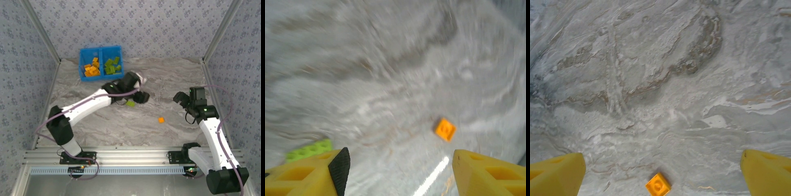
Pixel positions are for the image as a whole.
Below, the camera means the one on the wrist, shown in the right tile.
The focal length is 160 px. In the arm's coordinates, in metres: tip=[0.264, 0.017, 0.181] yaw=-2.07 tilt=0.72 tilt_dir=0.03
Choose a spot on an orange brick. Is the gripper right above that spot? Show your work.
Orange brick: at (658, 186)
Going straight down, the gripper lands at: (706, 137)
Offset right in the image ≈ -0.079 m
Offset up in the image ≈ -0.078 m
Image right, in the arm's axes = (cos(yaw), sin(yaw)) = (cos(-2.07), sin(-2.07)) = (-0.479, -0.878)
Image up, in the arm's axes = (-sin(yaw), cos(yaw)) = (0.878, -0.479)
Move = offset right × image right + offset up × image up = -0.079 × (-0.479, -0.878) + (-0.078) × (0.878, -0.479) = (-0.031, 0.107) m
New position = tip + move = (0.264, 0.017) + (-0.031, 0.107) = (0.233, 0.124) m
Length of the move = √((-0.031)² + 0.107²) = 0.111 m
Lined up (within 0.02 m)? 0.111 ≥ 0.02, so no
